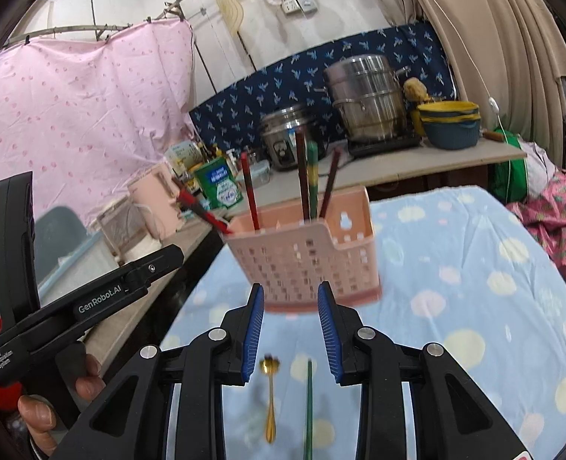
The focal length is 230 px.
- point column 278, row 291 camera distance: 31.7 centimetres.
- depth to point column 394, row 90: 63.5 centimetres.
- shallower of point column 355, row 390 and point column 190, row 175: Point column 355, row 390.
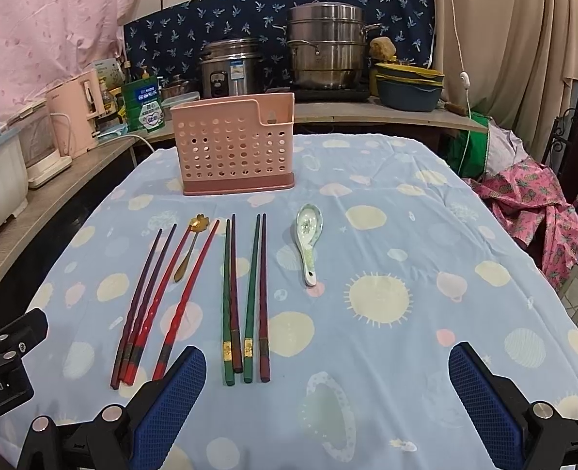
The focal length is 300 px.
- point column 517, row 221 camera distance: 72.8 centimetres.
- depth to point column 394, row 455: 15.6 centimetres.
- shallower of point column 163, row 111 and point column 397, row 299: Point column 397, row 299.
